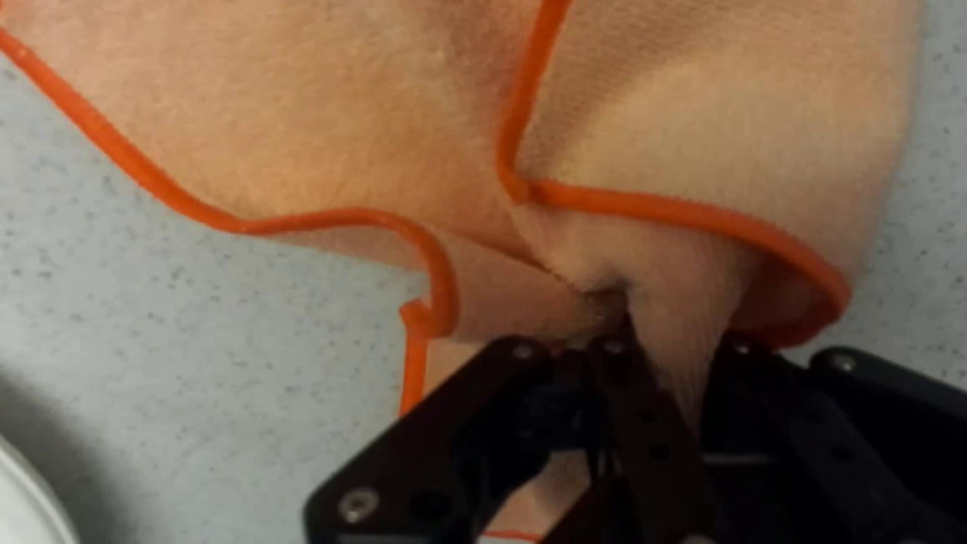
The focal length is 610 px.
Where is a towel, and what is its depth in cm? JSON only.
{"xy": [335, 126], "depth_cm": 14.1}
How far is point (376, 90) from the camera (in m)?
0.137
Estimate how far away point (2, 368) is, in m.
0.169
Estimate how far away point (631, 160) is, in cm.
13.6
